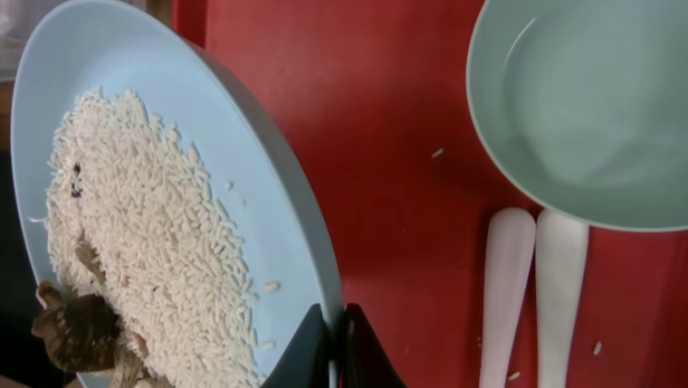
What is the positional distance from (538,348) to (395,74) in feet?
0.546

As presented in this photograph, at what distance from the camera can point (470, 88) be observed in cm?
14.9

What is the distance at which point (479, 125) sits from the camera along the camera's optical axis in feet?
0.491

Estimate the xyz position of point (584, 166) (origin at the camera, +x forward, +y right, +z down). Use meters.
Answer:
(0.176, 0.117, -0.014)

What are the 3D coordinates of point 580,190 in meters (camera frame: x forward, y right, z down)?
(0.173, 0.112, -0.002)

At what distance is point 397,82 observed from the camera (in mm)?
204

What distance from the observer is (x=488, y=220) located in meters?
0.195

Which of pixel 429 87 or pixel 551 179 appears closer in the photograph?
pixel 551 179

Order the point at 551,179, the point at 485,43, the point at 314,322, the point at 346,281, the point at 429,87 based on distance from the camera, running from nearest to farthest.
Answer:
the point at 314,322 < the point at 485,43 < the point at 551,179 < the point at 429,87 < the point at 346,281

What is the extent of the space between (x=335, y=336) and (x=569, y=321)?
157 mm

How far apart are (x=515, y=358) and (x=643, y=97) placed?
5.67 inches

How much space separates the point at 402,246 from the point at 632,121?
127 millimetres

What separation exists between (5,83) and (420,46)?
35.9 centimetres

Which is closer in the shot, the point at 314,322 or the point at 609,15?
the point at 314,322

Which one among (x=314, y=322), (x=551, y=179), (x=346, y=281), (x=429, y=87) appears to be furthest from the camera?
(x=346, y=281)

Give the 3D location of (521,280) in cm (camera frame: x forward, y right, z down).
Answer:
(18.8, 9.2, 4.5)

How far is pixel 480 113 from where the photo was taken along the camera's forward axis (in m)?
0.155

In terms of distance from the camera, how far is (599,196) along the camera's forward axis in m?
0.165

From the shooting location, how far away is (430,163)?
0.663 ft

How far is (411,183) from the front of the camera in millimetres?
206

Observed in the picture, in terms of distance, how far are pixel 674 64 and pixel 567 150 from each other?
53 millimetres

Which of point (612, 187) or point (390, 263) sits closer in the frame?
point (612, 187)

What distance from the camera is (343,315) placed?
86 mm
